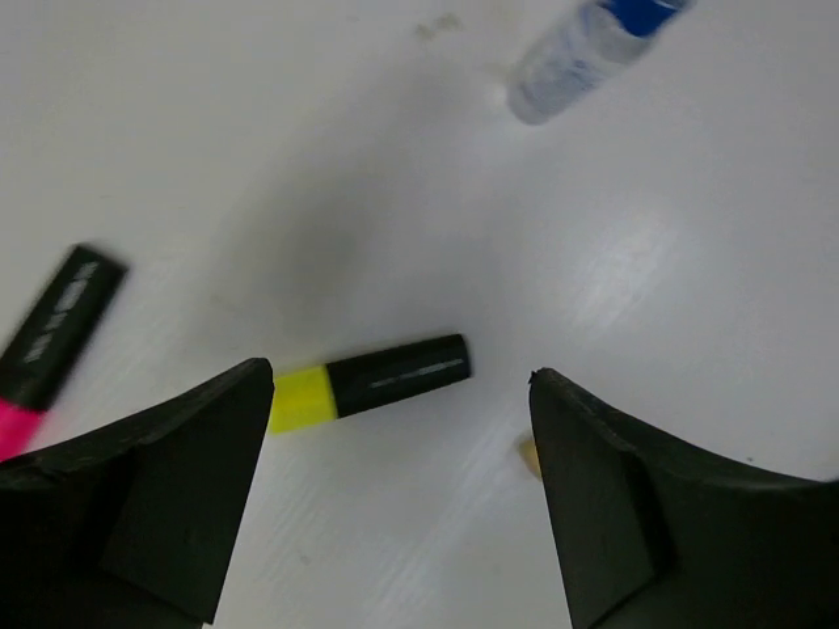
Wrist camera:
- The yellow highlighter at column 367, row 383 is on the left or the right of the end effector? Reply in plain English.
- To line up with the yellow highlighter at column 367, row 383, the gripper must shift left.
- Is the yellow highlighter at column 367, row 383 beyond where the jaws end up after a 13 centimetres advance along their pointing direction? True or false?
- False.
